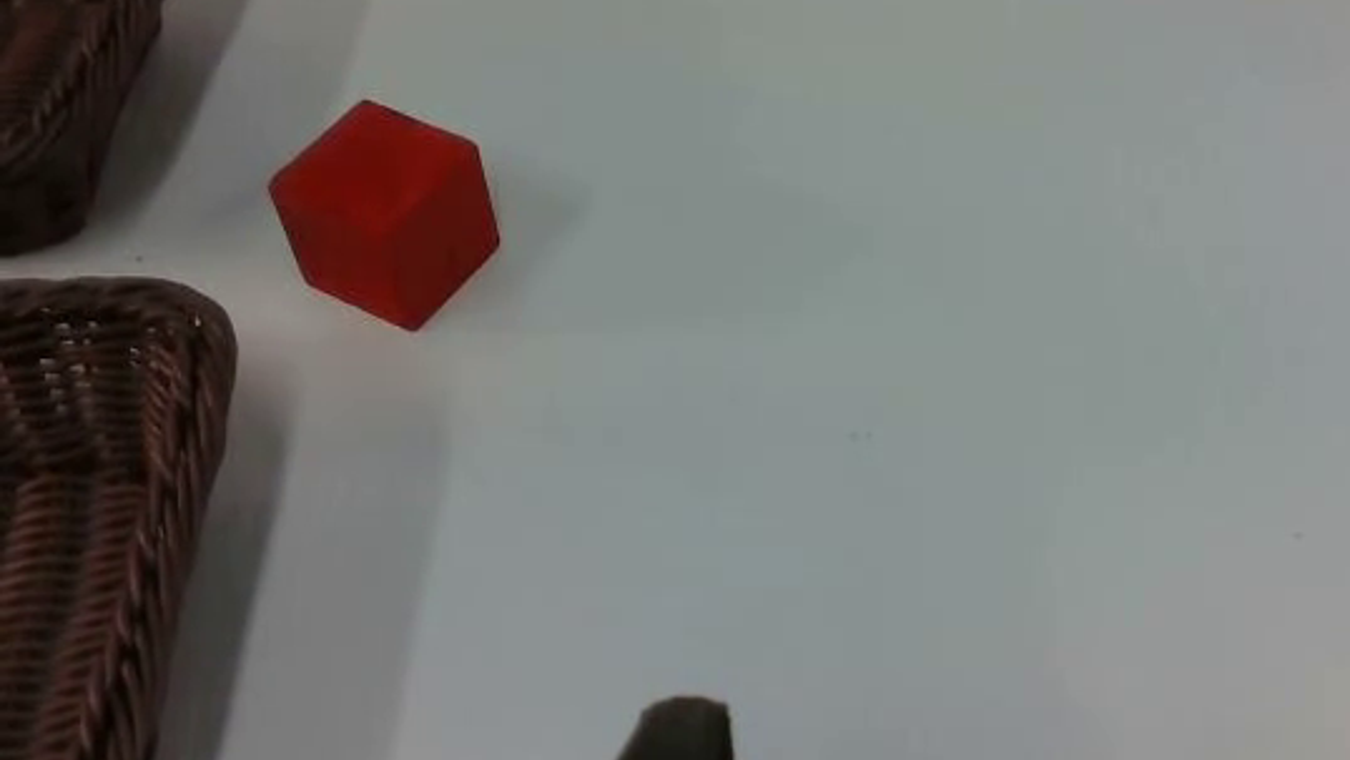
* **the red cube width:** 8 centimetres
